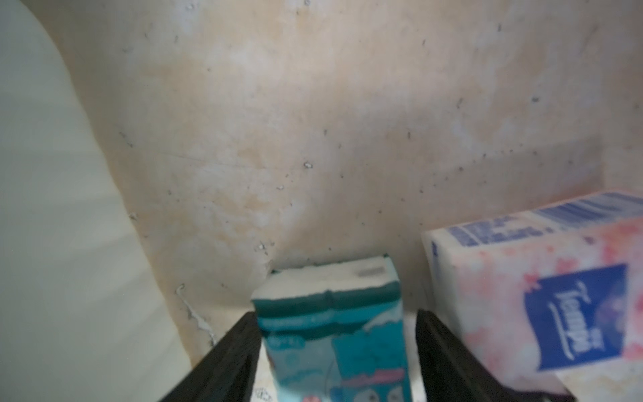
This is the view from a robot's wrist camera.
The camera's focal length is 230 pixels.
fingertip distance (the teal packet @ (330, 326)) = 0.02 m
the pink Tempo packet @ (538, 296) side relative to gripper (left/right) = right
